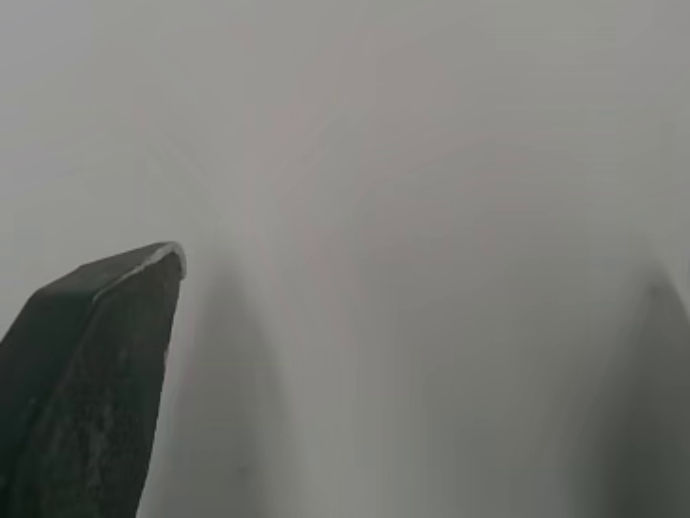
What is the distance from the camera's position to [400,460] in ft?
0.355

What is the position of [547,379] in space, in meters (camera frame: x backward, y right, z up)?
(-0.109, 0.030, -0.018)

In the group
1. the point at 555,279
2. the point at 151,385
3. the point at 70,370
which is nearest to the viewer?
the point at 70,370

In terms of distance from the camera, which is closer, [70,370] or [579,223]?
[70,370]

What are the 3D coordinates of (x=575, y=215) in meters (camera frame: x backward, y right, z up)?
(-0.118, 0.037, 0.007)

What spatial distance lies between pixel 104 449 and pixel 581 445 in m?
0.064

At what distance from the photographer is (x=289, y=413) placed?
0.113 m

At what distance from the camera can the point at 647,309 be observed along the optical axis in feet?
0.363

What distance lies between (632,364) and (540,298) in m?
0.016

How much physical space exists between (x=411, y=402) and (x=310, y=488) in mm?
19

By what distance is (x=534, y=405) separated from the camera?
0.355 ft

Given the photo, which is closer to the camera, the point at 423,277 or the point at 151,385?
the point at 151,385

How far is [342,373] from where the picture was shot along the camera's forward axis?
0.374 ft

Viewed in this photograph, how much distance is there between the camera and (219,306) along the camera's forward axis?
121mm

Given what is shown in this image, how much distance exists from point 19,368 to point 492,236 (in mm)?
75

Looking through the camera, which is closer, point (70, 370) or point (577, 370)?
point (70, 370)

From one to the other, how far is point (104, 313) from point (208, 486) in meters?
0.044

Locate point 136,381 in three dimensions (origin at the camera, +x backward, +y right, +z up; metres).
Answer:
(-0.086, -0.023, -0.014)

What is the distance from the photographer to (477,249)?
0.118 metres

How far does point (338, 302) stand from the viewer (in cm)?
11.8

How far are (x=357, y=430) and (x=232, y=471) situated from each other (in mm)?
19

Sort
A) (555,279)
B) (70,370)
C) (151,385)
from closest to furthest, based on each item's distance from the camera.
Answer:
(70,370) → (151,385) → (555,279)

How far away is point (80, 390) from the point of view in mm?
69
